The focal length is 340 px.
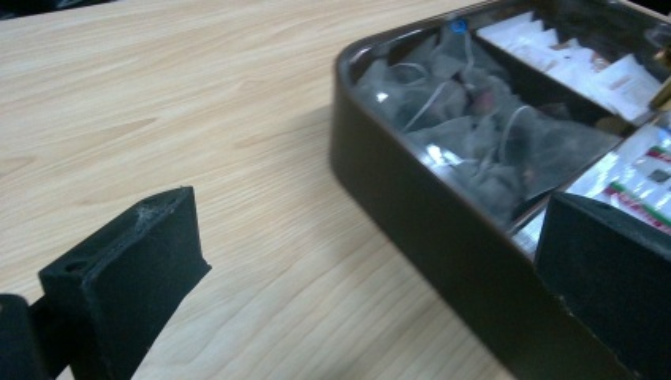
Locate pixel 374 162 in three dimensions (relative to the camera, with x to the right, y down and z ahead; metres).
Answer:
(0.019, -0.014, 0.169)

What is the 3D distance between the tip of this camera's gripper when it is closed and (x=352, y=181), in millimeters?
83

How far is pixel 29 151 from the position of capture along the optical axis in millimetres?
211

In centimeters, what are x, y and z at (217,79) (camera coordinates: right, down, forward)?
(-9.3, -8.7, 27.1)

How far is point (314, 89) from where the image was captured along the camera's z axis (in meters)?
0.27

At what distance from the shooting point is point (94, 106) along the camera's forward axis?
0.793 ft

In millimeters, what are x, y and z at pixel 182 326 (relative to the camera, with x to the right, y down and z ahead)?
(-68, 61, 152)

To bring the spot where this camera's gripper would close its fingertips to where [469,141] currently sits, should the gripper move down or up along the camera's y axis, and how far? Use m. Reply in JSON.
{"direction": "up", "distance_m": 0.032}

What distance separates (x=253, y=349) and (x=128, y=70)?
242 mm

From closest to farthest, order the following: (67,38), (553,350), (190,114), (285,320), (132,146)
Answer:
(553,350)
(285,320)
(132,146)
(190,114)
(67,38)

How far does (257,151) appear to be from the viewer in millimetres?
223

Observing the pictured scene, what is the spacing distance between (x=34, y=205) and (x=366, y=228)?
0.18 metres

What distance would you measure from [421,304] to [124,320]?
13.4 centimetres

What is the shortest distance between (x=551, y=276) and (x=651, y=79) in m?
0.27

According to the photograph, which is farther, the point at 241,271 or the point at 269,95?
the point at 269,95

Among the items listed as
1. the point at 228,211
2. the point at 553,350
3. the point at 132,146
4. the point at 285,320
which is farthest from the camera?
the point at 132,146

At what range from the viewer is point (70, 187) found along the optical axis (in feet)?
0.64

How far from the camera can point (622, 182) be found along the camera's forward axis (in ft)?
0.48

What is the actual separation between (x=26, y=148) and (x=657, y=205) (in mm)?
334

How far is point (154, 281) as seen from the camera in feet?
0.23

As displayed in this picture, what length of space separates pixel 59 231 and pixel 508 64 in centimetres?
27.8

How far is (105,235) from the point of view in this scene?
6.5 centimetres

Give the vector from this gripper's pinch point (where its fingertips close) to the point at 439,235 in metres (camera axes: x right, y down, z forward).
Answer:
(0.036, 0.012, 0.037)

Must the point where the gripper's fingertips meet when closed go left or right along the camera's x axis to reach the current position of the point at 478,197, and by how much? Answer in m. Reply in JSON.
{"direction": "right", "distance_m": 0.053}

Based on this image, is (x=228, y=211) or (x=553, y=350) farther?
(x=228, y=211)

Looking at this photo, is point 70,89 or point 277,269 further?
point 70,89

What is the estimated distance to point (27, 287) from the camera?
0.521 ft
